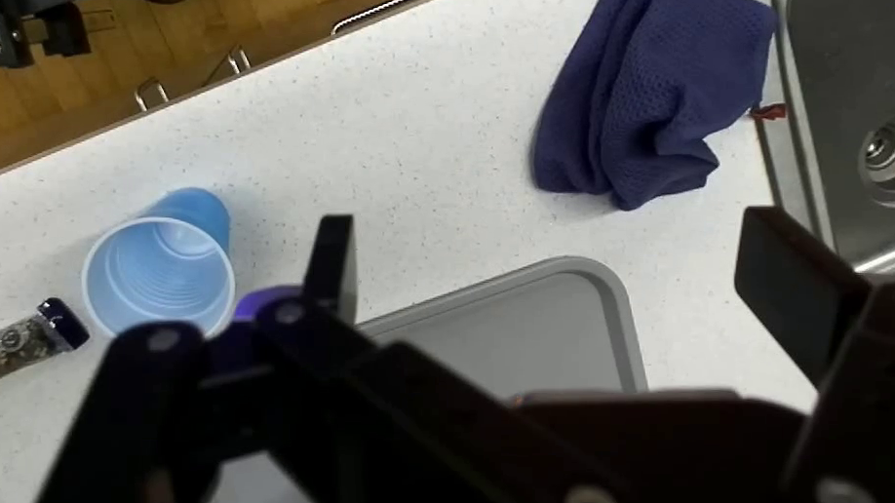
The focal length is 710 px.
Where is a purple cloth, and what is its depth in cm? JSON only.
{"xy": [665, 65], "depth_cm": 49.6}
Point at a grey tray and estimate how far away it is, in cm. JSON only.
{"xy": [530, 330], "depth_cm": 62.6}
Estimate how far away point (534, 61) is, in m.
0.56
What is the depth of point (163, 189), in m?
0.55
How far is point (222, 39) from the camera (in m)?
1.37
